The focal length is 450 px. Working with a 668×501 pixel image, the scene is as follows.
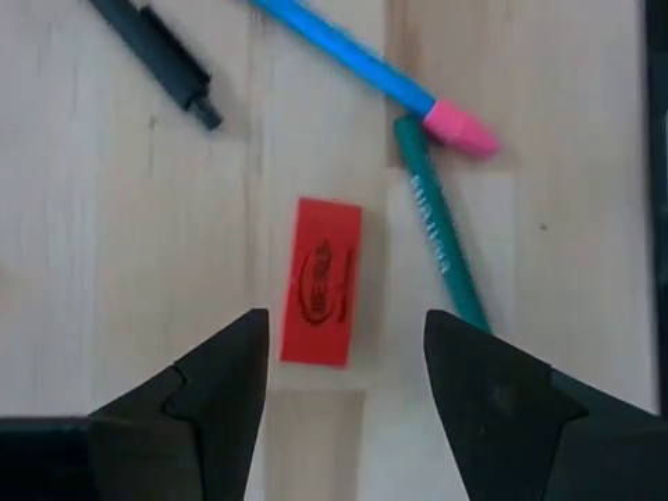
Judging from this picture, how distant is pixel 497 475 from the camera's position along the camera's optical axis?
0.247 ft

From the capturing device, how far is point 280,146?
0.461 feet

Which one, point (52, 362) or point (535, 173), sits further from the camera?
point (535, 173)

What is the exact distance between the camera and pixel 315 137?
0.467 ft

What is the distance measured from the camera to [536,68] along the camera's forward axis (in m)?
0.157

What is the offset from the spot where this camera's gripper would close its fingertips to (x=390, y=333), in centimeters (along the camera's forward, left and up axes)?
(3.3, -1.3, -0.6)

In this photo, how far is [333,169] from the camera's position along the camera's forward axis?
14.3cm

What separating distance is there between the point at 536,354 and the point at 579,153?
7.0cm

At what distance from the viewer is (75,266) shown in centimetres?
12.8

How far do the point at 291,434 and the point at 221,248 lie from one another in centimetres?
6.1

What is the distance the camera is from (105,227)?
0.427 feet

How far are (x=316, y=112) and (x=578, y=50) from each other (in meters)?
0.095

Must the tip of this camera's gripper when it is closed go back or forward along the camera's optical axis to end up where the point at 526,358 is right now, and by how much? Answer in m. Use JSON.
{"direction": "back", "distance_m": 0.029}

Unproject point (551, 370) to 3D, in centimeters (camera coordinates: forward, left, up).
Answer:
(7.6, -3.6, -2.0)

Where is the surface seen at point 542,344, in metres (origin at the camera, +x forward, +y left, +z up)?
(0.151, -0.069, -0.031)

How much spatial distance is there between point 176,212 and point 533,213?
11.6 cm

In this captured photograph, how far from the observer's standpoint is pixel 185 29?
5.41 inches

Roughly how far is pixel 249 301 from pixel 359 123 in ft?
0.217

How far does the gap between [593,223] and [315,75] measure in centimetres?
10.6

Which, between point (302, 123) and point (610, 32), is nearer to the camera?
point (302, 123)

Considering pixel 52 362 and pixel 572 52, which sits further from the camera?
pixel 572 52

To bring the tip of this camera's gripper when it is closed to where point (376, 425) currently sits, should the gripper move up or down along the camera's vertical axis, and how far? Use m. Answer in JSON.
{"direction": "down", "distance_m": 0.034}

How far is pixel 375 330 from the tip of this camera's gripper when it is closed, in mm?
34

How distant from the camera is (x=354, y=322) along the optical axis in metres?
0.141

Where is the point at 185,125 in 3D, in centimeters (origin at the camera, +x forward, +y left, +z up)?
(13.6, 4.5, 3.8)
